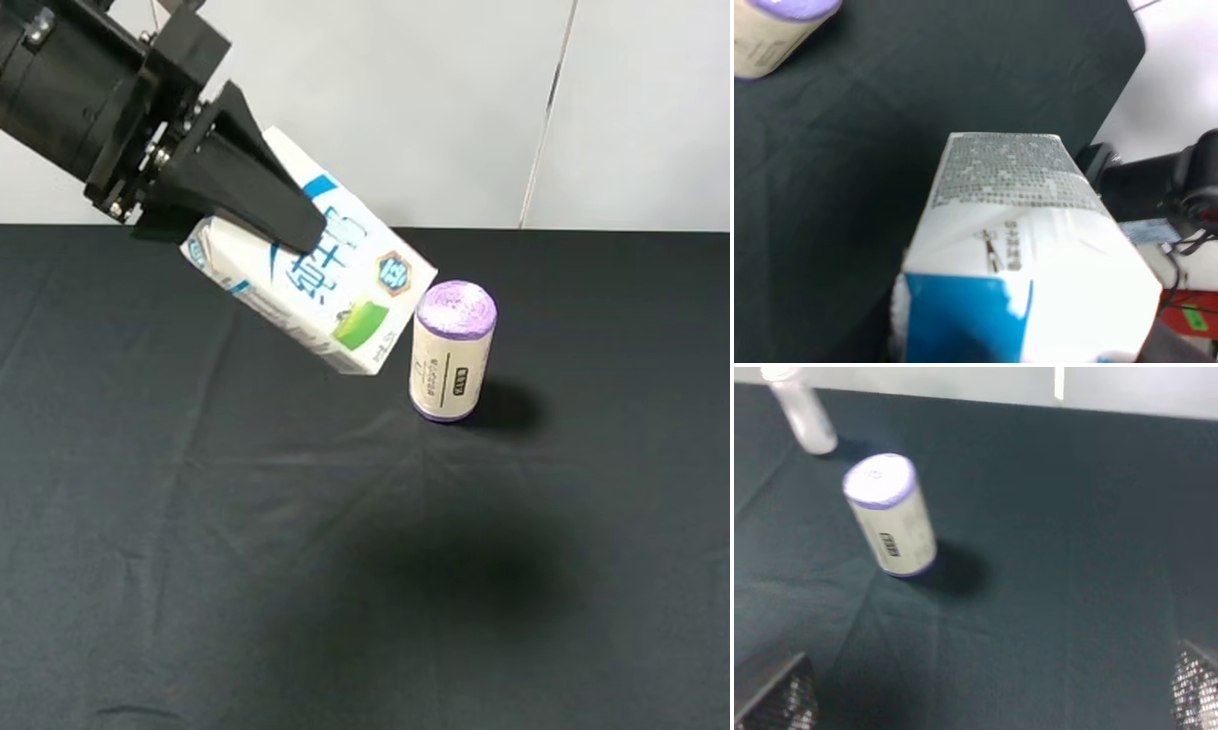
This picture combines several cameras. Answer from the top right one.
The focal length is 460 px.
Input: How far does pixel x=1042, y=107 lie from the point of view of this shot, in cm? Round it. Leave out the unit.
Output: 52
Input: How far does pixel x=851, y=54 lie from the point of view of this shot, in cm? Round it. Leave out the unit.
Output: 35
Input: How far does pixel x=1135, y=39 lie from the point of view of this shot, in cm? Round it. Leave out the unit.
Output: 69
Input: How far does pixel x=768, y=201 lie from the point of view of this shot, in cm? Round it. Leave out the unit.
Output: 30
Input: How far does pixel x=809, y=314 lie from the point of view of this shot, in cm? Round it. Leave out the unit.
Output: 31
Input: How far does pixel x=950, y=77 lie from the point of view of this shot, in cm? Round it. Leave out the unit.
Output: 43
